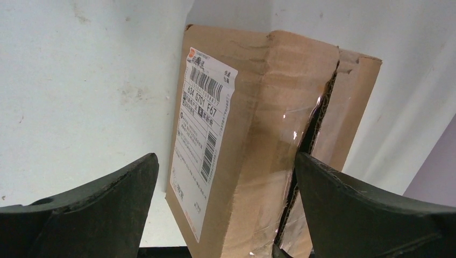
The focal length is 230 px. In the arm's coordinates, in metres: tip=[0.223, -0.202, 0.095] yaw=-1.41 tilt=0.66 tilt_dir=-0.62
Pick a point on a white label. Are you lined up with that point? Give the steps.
White label: pixel (209, 76)
Where the gripper would land, going straight down: (225, 156)
Gap right in the image ≈ 0.001 m
Gap up in the image ≈ 0.048 m
Image right, in the arm's axes = (cos(yaw), sin(yaw)) = (cos(-1.41), sin(-1.41)) = (0.160, -0.987)
Image up, in the arm's axes = (-sin(yaw), cos(yaw)) = (0.987, 0.160)
Move = gap right × image right + gap up × image up = 0.001 × (0.160, -0.987) + 0.048 × (0.987, 0.160) = (0.048, 0.007) m
New position = tip + move = (0.223, -0.202) + (0.048, 0.007) = (0.271, -0.195) m
Distance to move = √(0.048² + 0.007²) = 0.049 m
Lined up (within 0.02 m)? 0.049 ≥ 0.02, so no
